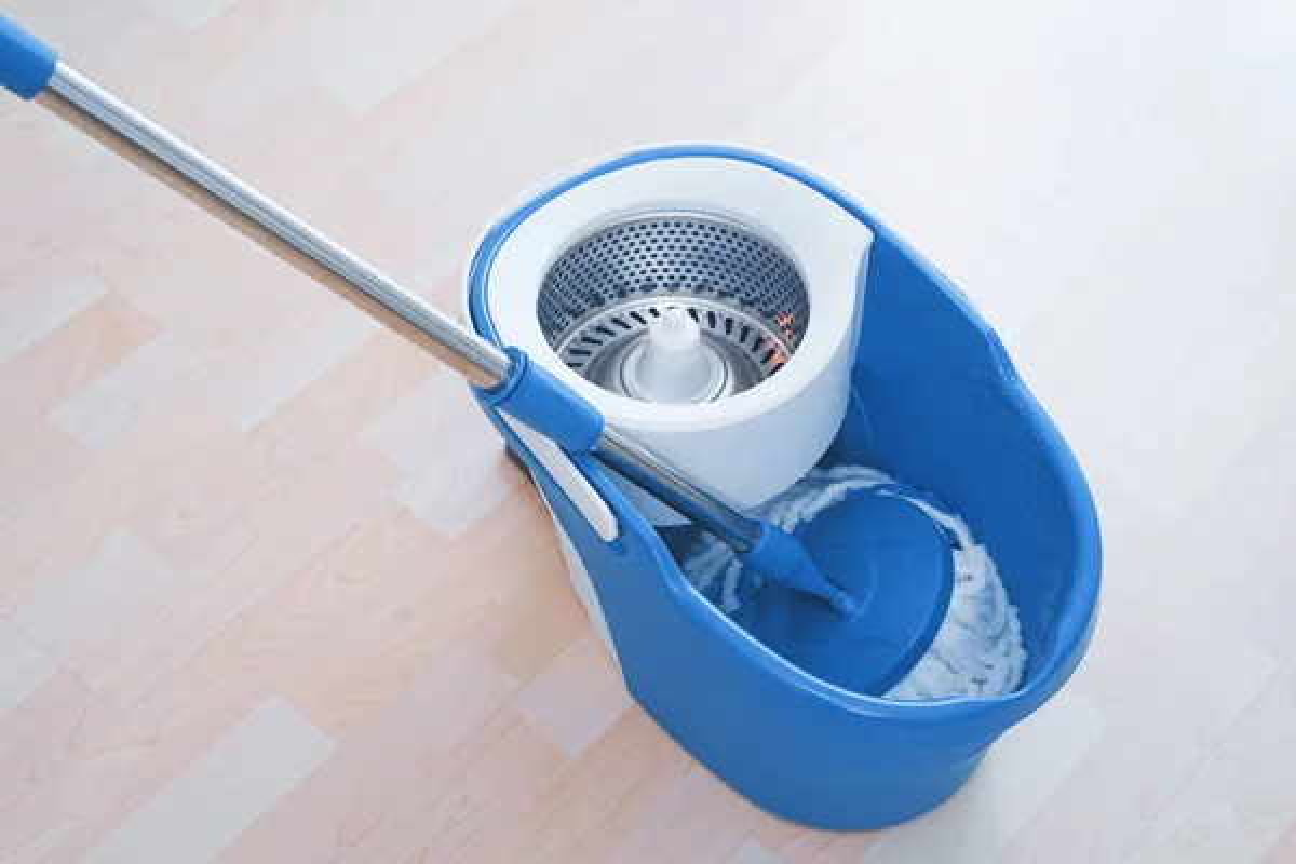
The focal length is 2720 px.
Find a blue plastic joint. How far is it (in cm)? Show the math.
Pixel: (545, 405)
Edges: (508, 379), (597, 441)
Size in pixels = √((597 − 508)² + (441 − 379)²) = 108 px
Real size ≈ 6.1 cm
Depth = focal length × real size ÷ size in pixels = 2720 × 6.1 ÷ 108 = 153.6 cm
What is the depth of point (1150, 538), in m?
1.93
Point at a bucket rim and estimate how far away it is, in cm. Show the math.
Pixel: (1007, 381)
Edges: (549, 178), (1063, 683)
Size in pixels = √((1063 − 549)² + (683 − 178)²) = 721 px
Real size ≈ 42.9 cm
Depth = focal length × real size ÷ size in pixels = 2720 × 42.9 ÷ 721 = 161.8 cm
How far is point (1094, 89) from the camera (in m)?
2.23
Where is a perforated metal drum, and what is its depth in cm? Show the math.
Pixel: (662, 279)
Edges: (538, 305), (808, 309)
Size in pixels = √((808 − 538)² + (309 − 305)²) = 270 px
Real size ≈ 18.1 cm
Depth = focal length × real size ÷ size in pixels = 2720 × 18.1 ÷ 270 = 182.3 cm
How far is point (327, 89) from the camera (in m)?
2.23
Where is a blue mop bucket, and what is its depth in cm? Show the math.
Pixel: (895, 430)
Edges: (804, 819), (901, 243)
Size in pixels = √((901 − 804)² + (819 − 243)²) = 584 px
Real size ≈ 37.2 cm
Depth = focal length × real size ÷ size in pixels = 2720 × 37.2 ÷ 584 = 173.3 cm
